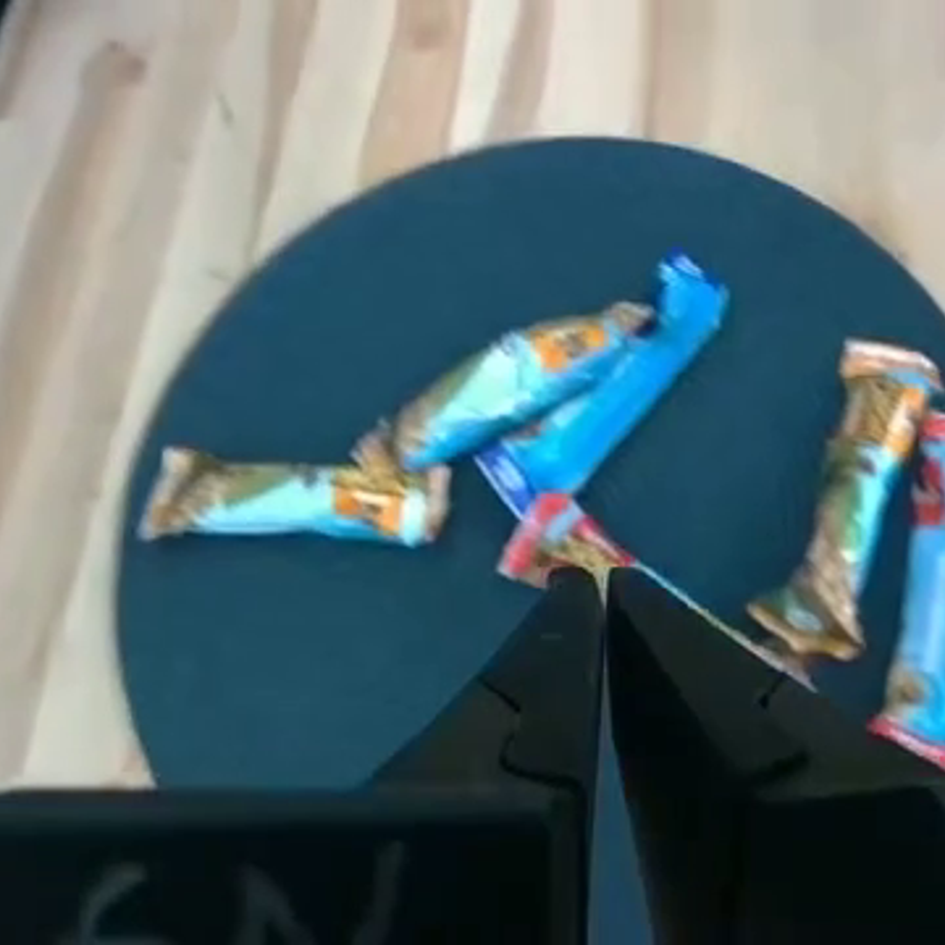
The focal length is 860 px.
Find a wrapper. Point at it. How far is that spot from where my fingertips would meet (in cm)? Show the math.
Where the fingertips would meet: at (617, 610), depth: about 10.9 cm
Wrapper: at (216, 497), depth: about 35.3 cm
Ahead = object depth - fingertip depth = 35.3 - 10.9 = 24.4 cm
Right of the fingertips: about -14.2 cm
Down from the fingertips: about -0.5 cm
Total distance = sqrt(ahead^2 + right^2 + down^2) = sqrt(24.4^2 + (-14.2)^2 + (-0.5)^2) = 28.2 cm
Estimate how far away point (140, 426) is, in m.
0.393
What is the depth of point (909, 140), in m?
0.397
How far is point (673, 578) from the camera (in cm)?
34.1
